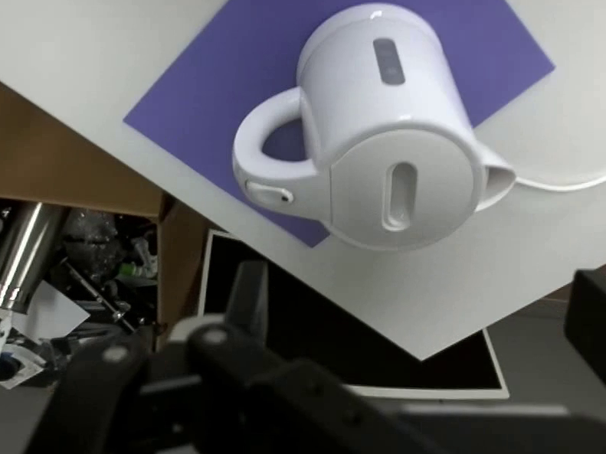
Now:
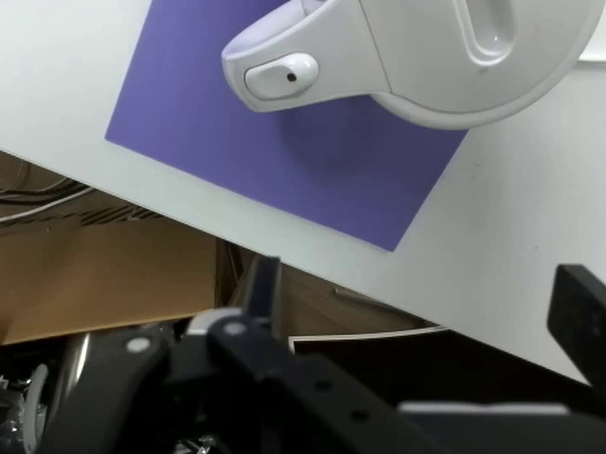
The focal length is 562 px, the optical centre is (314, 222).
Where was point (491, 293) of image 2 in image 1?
[371, 289]
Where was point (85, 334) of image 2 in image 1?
[39, 202]
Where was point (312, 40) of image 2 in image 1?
[295, 185]
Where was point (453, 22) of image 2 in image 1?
[380, 205]
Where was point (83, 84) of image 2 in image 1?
[118, 80]
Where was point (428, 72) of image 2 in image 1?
[358, 222]
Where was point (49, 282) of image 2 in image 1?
[13, 144]
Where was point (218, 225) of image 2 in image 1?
[190, 198]
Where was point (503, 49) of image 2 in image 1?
[405, 222]
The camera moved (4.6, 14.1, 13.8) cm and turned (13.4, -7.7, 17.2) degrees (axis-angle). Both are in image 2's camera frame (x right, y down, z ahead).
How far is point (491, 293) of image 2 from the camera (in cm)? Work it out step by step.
Match in image 1: (371, 289)
Lens distortion: small
Corrected for the turn = (371, 289) rotated by (-13.4, 7.7, -17.2) degrees = (493, 397)
Disparity in y = 397 - 293 = 104 px
Pixels from centre = 397 - 222 = 175 px
Depth = (focal length * move down - pixels from centre * move ahead) / disparity = (562 * 14.1 - 175 * 13.8) / 104 = (7924.2 - 2415) / 104 = 5509.2 / 104 = 53.0 cm
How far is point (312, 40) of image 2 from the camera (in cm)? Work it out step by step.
Match in image 1: (295, 185)
Lens distortion: small
Corrected for the turn = (295, 185) rotated by (-13.4, 7.7, -17.2) degrees = (380, 312)
Disparity in y = 312 - 40 = 272 px
Pixels from centre = 312 - 222 = 90 px
Depth = (focal length * move down - pixels from centre * move ahead) / disparity = (562 * 14.1 - 90 * 13.8) / 272 = (7924.2 - 1242) / 272 = 6682.2 / 272 = 24.6 cm
